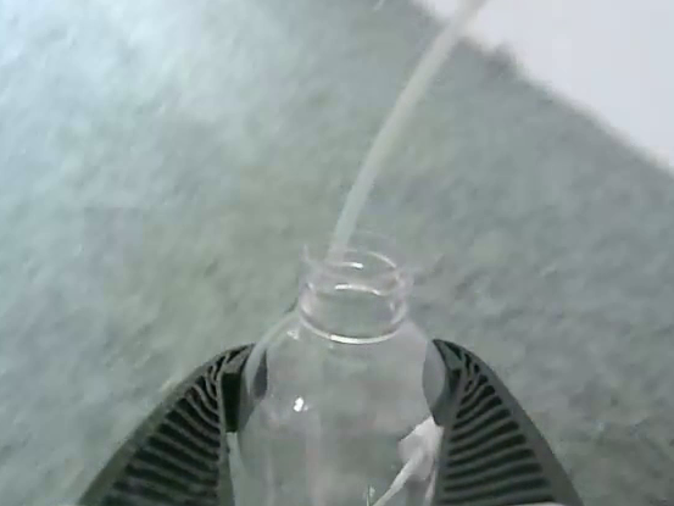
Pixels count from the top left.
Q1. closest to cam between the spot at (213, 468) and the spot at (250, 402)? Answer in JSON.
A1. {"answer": "spot at (213, 468)"}

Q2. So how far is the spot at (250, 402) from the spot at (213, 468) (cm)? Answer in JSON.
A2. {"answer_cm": 2.4}

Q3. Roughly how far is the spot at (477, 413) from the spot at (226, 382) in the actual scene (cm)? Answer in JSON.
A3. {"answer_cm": 4.8}

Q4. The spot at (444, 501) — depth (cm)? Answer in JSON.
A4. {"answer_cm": 8.1}

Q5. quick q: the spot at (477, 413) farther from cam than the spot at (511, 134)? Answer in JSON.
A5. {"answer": false}

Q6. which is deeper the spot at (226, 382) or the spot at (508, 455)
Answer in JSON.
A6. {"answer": "spot at (226, 382)"}

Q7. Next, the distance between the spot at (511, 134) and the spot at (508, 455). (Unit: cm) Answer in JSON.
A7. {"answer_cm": 43.0}

